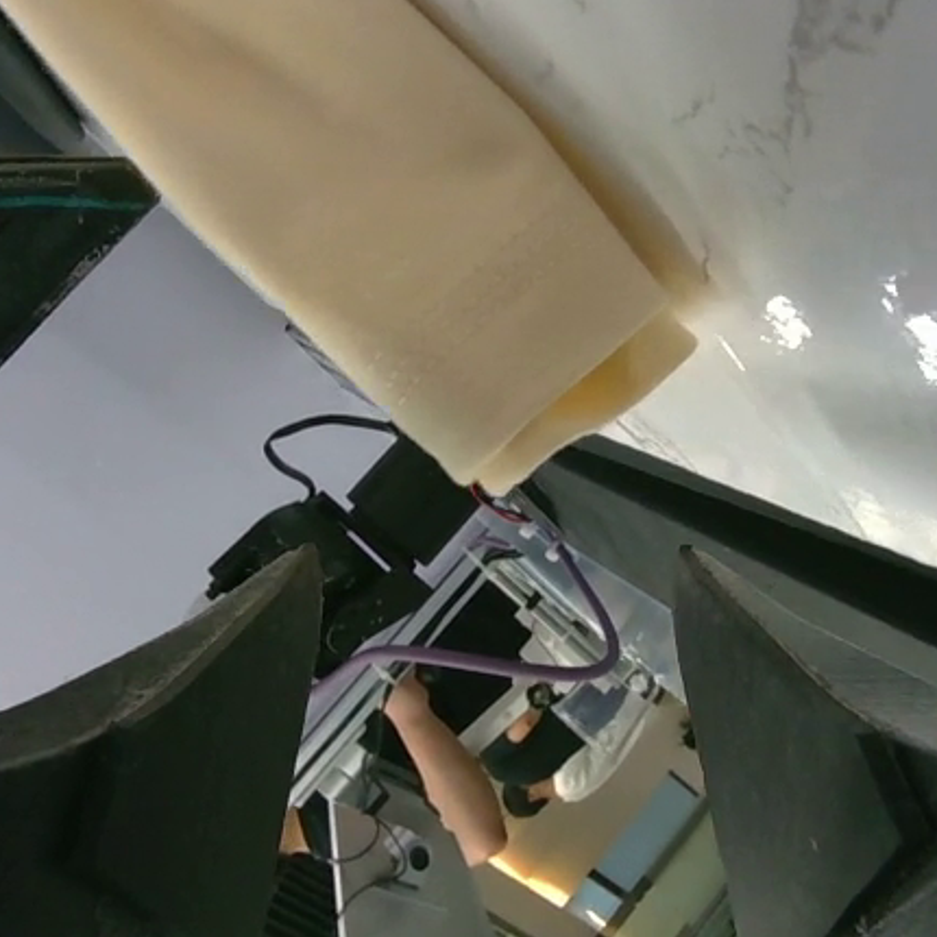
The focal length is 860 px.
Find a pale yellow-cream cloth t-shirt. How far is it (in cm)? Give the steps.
Position in the image: (317, 129)
Edges: (205, 240), (426, 20)
Apparent span = sqrt((426 - 205)^2 + (240 - 20)^2) = 312 px
Physical span: about 4.6 cm
Depth = focal length * physical span / apparent span = 860 * 4.6 / 312 = 12.7 cm
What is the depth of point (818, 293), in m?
0.114
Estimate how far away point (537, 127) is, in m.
0.127
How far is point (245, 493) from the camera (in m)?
0.771
